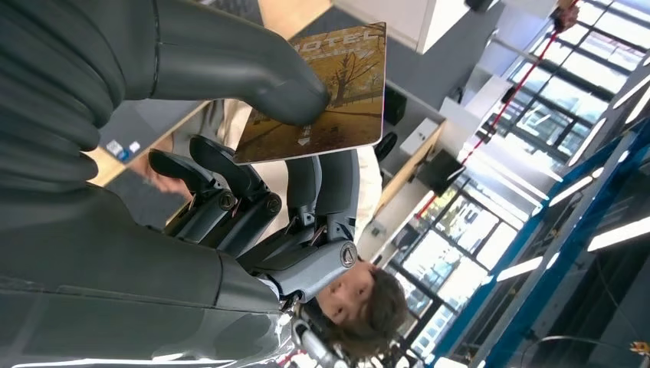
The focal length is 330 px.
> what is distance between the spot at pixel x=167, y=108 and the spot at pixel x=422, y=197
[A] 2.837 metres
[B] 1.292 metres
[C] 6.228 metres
A
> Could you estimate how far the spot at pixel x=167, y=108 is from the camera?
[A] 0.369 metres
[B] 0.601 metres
B
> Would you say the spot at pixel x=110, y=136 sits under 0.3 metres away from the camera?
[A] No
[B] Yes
A
